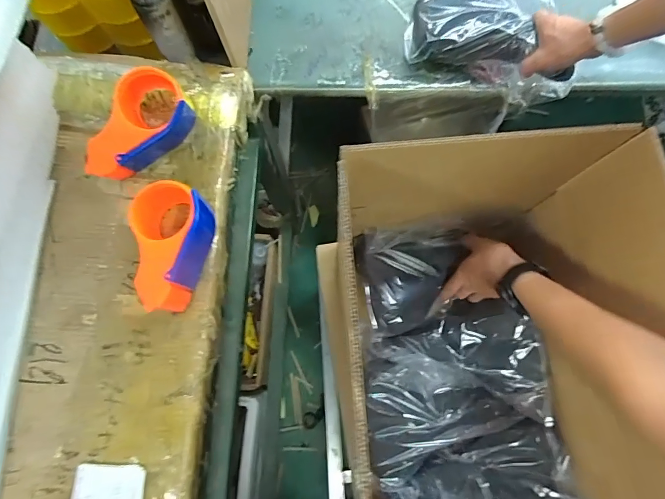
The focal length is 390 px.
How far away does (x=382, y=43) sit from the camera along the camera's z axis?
0.678 metres

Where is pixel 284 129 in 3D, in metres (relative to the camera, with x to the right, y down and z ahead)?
(-0.168, -0.418, 1.364)

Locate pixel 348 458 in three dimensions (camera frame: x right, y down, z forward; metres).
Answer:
(0.035, 0.446, 0.832)

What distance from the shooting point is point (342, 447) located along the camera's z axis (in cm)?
83.5

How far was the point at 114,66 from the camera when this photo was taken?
0.546 m

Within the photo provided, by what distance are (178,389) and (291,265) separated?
0.865m

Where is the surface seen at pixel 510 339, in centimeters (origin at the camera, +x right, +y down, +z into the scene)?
(26.7, 13.6, 58.6)

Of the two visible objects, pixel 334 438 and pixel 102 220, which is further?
pixel 334 438

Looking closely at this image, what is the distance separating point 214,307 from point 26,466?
10.96 inches

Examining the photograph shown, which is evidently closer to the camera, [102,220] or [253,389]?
[102,220]

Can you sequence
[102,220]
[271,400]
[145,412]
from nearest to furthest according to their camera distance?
[145,412] < [102,220] < [271,400]

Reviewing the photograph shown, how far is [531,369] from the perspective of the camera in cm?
57.3

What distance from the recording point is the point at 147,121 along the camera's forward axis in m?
0.546

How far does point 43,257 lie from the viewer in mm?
513

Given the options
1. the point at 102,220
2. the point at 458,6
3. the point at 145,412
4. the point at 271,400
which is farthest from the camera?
the point at 271,400

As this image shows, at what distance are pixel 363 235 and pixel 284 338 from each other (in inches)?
28.96

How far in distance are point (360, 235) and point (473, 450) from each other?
1.189 ft

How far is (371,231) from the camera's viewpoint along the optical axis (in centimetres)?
62.0

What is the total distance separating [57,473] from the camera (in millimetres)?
457

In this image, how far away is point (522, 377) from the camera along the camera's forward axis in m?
0.570

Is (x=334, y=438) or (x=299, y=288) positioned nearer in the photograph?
(x=334, y=438)

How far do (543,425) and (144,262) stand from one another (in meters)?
0.582

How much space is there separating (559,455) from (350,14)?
0.773m
